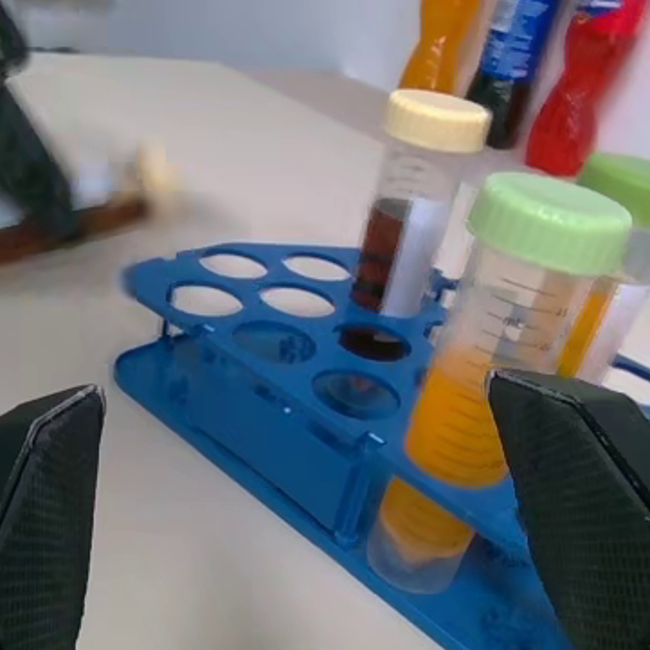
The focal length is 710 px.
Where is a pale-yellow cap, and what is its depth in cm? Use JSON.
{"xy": [434, 121], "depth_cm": 22.1}
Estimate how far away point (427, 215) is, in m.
0.241
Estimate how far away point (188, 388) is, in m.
0.271
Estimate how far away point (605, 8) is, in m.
0.598
